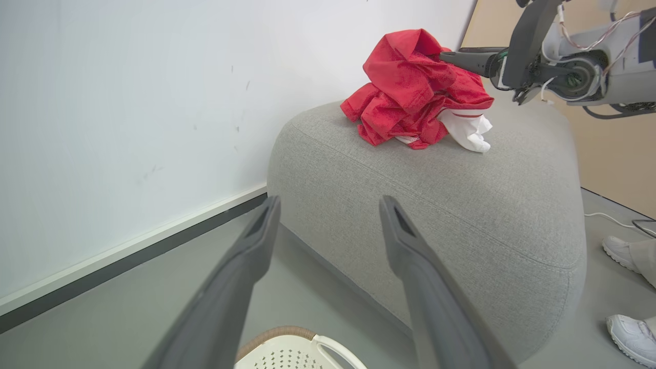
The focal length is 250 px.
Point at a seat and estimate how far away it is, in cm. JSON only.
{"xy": [461, 204], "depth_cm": 33.8}
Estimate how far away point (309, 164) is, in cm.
43.7
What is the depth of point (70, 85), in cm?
31.4
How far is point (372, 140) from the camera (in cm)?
40.2
